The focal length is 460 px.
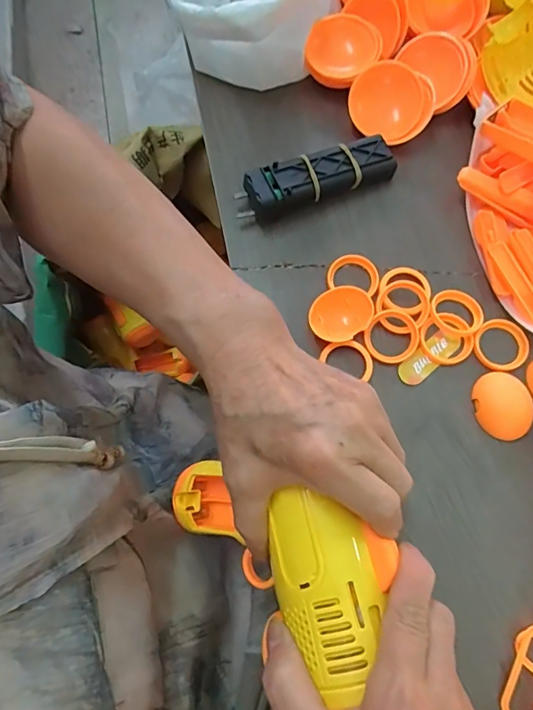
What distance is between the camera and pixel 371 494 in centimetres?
19.8

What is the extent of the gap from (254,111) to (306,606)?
1.107ft

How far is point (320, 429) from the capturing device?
19.7 centimetres

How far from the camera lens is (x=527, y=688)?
0.251 metres

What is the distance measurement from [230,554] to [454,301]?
0.795 ft

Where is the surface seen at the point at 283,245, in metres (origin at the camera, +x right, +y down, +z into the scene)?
(0.012, -0.079, 0.333)

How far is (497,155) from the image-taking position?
33.6 centimetres

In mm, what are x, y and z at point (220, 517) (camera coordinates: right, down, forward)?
(-30, 105, 297)

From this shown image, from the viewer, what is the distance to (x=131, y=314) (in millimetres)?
621

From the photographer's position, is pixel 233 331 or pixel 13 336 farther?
pixel 13 336

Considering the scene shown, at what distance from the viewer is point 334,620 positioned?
0.673ft

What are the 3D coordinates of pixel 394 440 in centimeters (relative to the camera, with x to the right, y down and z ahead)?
(6.2, 4.1, 22.2)

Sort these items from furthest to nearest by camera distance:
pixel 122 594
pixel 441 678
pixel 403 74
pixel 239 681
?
1. pixel 403 74
2. pixel 239 681
3. pixel 122 594
4. pixel 441 678

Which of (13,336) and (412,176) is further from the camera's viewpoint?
(412,176)

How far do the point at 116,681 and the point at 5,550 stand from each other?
9.8 cm

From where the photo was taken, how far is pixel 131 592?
0.239 m

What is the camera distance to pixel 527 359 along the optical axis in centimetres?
31.0

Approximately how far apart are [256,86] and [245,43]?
42 millimetres

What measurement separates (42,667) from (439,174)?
0.374 m

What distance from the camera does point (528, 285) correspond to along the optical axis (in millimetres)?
313

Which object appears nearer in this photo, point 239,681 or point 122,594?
point 122,594

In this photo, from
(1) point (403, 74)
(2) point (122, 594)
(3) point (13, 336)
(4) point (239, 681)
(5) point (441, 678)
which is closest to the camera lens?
(5) point (441, 678)

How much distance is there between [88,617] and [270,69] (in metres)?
0.376
